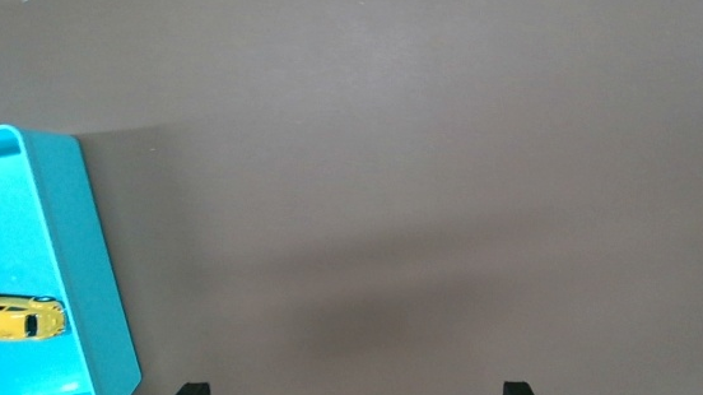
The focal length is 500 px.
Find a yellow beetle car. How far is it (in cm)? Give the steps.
Position in the image: (8, 316)
Endpoints: (22, 296), (22, 339)
Span in pixels = 339 - 296 = 43 px
Actual span ≈ 4.9 cm
Depth = focal length × actual span / span in pixels = 500 × 4.9 / 43 = 57.0 cm
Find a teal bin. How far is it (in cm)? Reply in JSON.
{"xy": [52, 393], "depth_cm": 59.3}
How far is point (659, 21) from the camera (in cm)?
54.7
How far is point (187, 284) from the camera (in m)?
0.579
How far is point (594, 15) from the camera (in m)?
0.544
